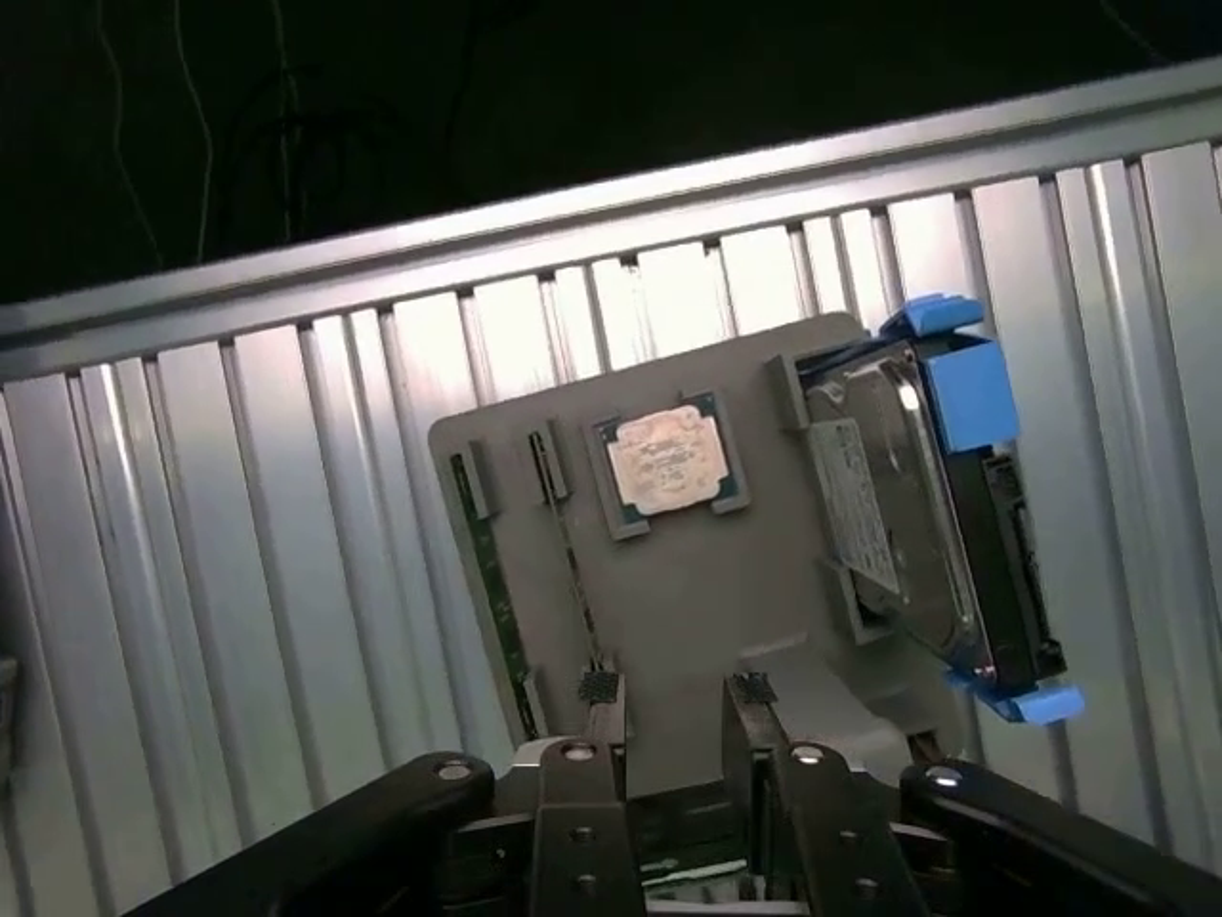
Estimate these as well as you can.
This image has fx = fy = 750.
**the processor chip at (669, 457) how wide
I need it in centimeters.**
5.0

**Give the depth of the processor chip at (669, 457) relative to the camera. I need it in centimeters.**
33.6

